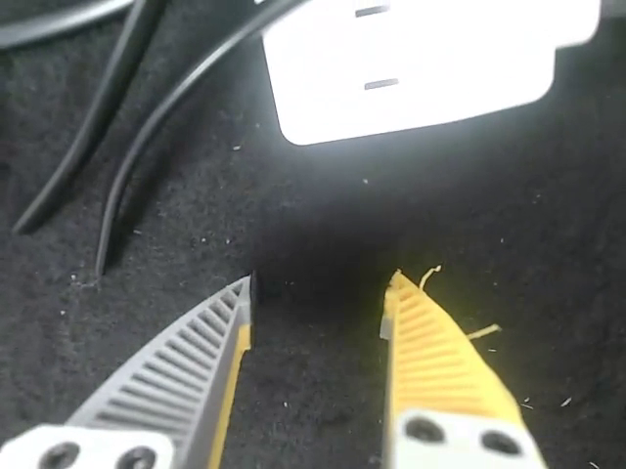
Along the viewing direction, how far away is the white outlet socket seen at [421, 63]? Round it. ~0.08 metres
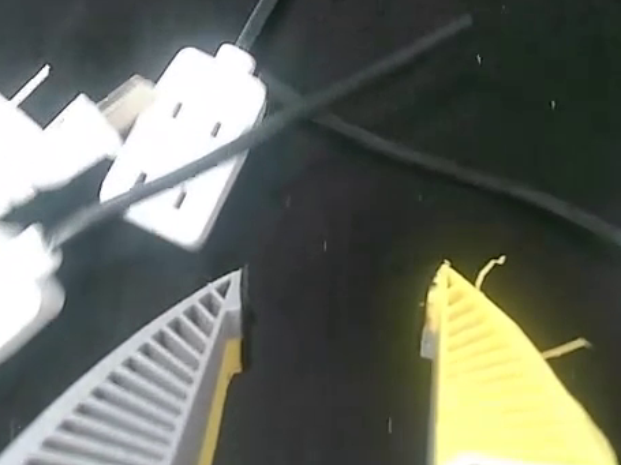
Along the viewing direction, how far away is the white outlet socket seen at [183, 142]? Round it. ~0.17 metres
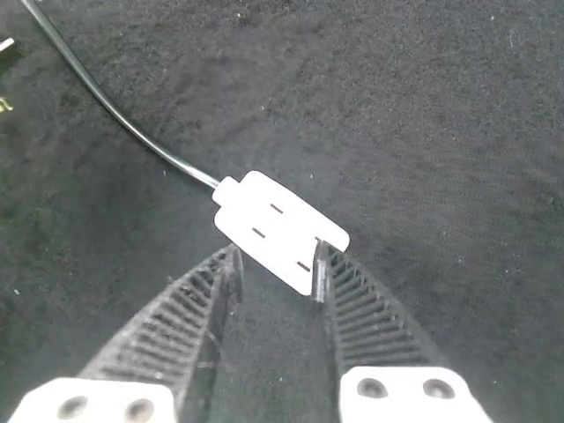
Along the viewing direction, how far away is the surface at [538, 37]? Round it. ~0.19 metres
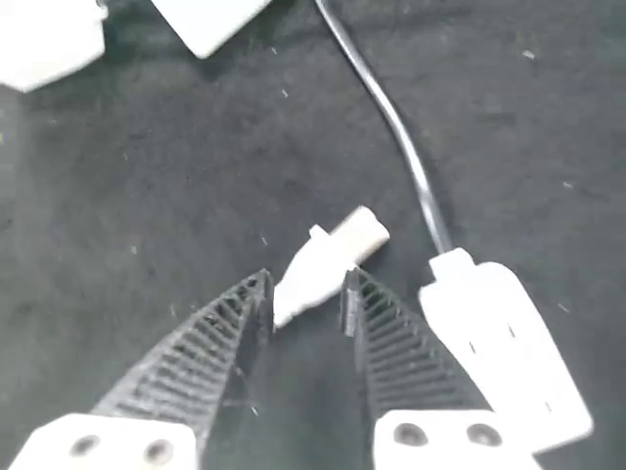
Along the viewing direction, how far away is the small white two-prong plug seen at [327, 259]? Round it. ~0.15 metres
